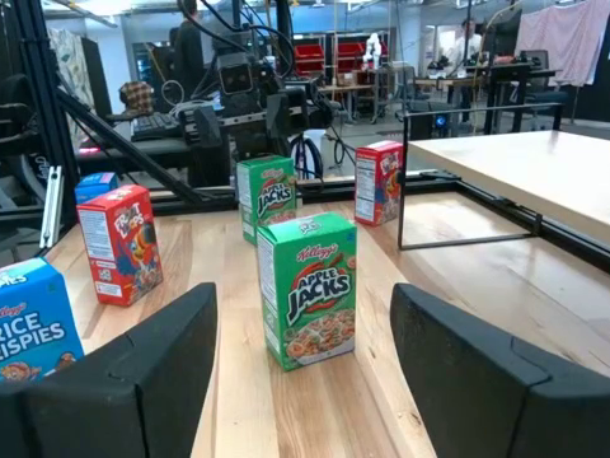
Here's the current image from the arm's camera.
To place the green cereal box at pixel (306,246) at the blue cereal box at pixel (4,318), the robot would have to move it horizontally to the left in the image.
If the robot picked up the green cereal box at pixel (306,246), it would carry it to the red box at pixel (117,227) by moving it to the left in the frame.
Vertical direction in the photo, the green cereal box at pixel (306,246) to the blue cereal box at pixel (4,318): down.
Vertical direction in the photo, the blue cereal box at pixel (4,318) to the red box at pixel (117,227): up.
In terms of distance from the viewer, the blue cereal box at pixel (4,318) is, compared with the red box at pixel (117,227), closer.
